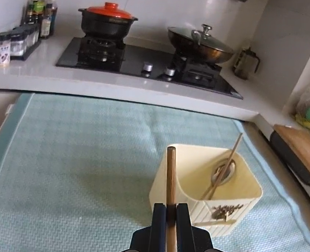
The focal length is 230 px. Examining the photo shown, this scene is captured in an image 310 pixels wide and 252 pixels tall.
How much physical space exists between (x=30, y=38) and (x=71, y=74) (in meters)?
0.309

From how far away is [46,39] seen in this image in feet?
3.099

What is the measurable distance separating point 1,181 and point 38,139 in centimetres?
14.9

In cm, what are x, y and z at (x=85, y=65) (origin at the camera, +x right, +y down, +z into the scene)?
(-24.5, -21.7, 75.6)

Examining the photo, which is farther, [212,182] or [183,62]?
[183,62]

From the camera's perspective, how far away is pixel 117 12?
81.6 cm

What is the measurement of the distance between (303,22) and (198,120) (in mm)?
786

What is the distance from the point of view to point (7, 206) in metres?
0.325

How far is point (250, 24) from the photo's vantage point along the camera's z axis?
1223mm

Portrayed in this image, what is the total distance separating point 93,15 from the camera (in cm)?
77.9

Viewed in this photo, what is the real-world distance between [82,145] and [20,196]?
0.199 metres

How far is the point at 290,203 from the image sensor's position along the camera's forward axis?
52.4 centimetres

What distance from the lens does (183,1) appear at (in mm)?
1100

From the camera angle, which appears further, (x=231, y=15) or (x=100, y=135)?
(x=231, y=15)

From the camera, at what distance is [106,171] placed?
0.473m

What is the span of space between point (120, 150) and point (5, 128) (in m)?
0.305

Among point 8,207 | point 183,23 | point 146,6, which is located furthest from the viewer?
point 183,23

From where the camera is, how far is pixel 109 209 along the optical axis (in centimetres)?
39.4

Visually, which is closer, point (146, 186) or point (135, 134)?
point (146, 186)

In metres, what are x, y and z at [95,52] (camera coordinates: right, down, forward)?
(-0.236, -0.293, 0.847)

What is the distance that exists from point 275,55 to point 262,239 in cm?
100.3

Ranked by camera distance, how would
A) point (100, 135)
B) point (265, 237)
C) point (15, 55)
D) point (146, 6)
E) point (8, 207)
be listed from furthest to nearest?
1. point (146, 6)
2. point (15, 55)
3. point (100, 135)
4. point (265, 237)
5. point (8, 207)

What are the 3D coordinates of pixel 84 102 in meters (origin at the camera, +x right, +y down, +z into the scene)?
(-0.213, -0.075, 0.668)
